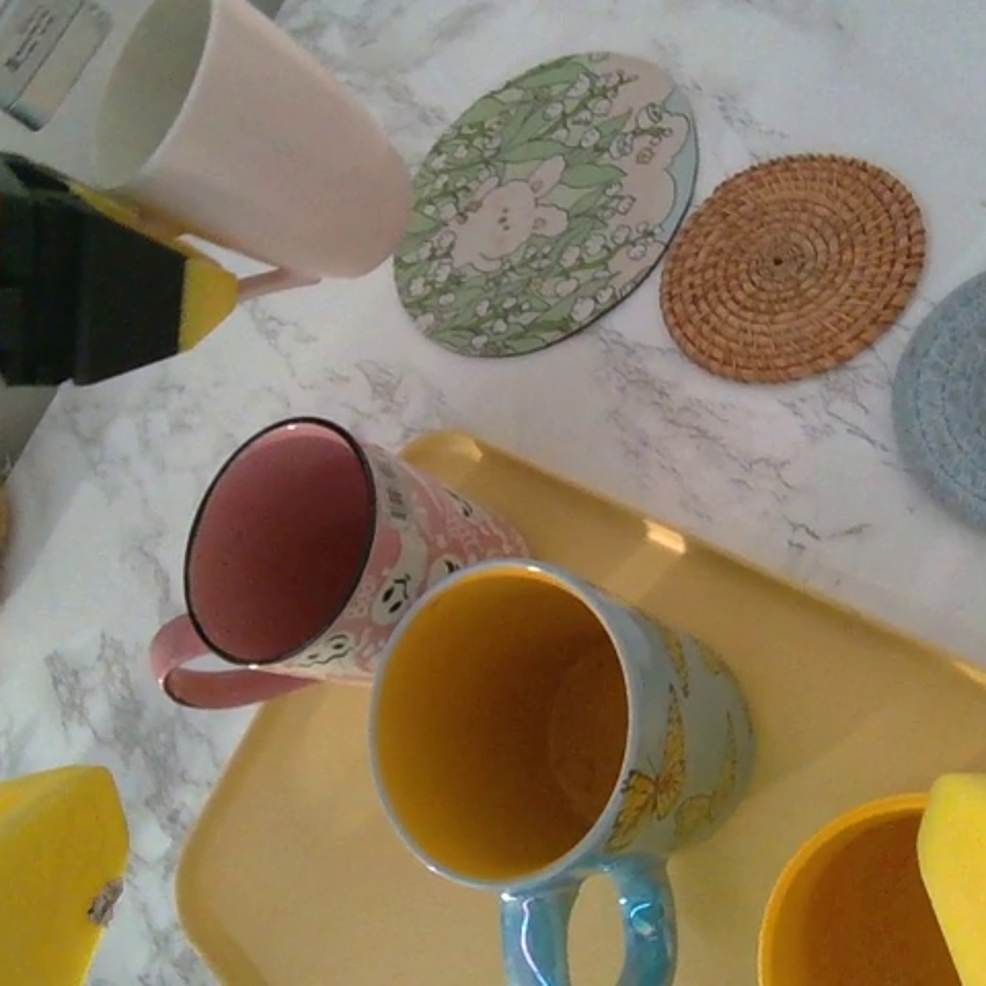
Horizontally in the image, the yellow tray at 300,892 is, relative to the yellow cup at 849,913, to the left.
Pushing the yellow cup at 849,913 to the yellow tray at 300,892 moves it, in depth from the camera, farther
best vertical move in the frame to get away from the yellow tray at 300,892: up
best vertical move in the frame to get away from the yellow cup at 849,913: up
